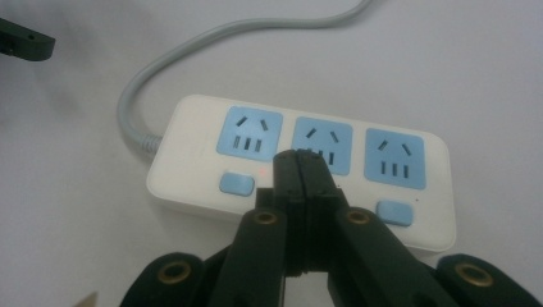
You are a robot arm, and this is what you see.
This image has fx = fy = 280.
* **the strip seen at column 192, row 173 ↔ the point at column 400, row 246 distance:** 0.116 m
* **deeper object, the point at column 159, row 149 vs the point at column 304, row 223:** the point at column 159, row 149
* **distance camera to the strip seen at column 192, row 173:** 0.152 m
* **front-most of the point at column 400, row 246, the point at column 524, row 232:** the point at column 400, row 246
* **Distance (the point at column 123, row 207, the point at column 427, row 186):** 0.178 m
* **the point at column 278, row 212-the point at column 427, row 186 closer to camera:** the point at column 278, row 212
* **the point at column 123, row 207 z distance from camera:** 0.172 m
